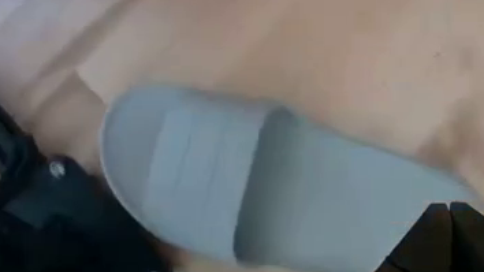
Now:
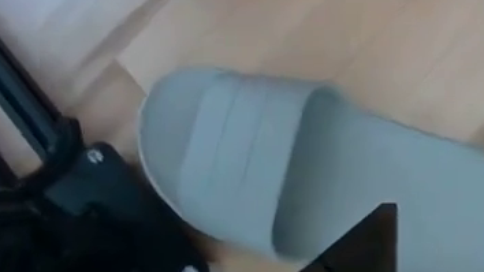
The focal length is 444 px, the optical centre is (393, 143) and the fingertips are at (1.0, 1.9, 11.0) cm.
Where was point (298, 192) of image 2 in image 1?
[257, 204]
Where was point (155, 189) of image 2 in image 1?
[117, 199]
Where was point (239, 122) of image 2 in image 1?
[200, 141]
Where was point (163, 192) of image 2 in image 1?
[126, 202]
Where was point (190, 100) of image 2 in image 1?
[151, 116]
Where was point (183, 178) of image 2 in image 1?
[148, 190]
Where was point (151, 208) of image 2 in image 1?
[113, 217]
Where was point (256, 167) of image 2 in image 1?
[216, 183]
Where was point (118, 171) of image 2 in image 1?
[80, 183]
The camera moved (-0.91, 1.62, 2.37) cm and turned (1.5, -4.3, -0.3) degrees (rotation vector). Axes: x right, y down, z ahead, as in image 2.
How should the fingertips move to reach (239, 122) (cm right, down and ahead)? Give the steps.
Match in image 1: (200, 141)
Lens distortion: small
With the camera's turn undone = (200, 141) rotated by (-1.5, 4.3, 0.3) degrees = (238, 152)
Parallax in y = 152 − 122 = 30 px
Pixels from centre = 152 − 143 = 9 px
Depth = (focal length × move down − pixels from centre × move ahead) ÷ parallax = (444 × 1.62 − 9 × 2.37) ÷ 30 = (719.28 − 21.33) ÷ 30 = 697.95 ÷ 30 = 23.3 cm
Right of the camera = (x − centre x) × depth ÷ focal length = (239 − 393) × 23.3 ÷ 444 = -8.1 cm
Down from the camera = (y − centre y) × depth ÷ focal length = (122 − 143) × 23.3 ÷ 444 = -1.1 cm
Offset = (right, down, depth) − fingertips = (-8.1, -1.1, 23.3) − (1.0, 1.9, 11.0) = (-9.1, -3.0, 12.3) cm
Would closing now pinch that exact spot? no
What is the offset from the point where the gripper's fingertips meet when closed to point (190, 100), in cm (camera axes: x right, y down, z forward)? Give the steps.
Match in image 1: (151, 116)
Lens distortion: small
With the camera's turn undone = (151, 116) rotated by (-1.5, 4.3, 0.3) degrees = (193, 127)
Parallax in y = 127 − 100 = 27 px
Pixels from centre = 127 − 143 = -16 px
Depth = (focal length × move down − pixels from centre × move ahead) ÷ parallax = (444 × 1.62 − (-16) × 2.37) ÷ 27 = (719.28 − (-37.92)) ÷ 27 = 757.2 ÷ 27 = 28.0 cm
Right of the camera = (x − centre x) × depth ÷ focal length = (190 − 393) × 28.0 ÷ 444 = -12.8 cm
Down from the camera = (y − centre y) × depth ÷ focal length = (100 − 143) × 28.0 ÷ 444 = -2.7 cm
Offset = (right, down, depth) − fingertips = (-12.8, -2.7, 28.0) − (1.0, 1.9, 11.0) = (-13.8, -4.6, 17.0) cm
Would closing now pinch that exact spot? no
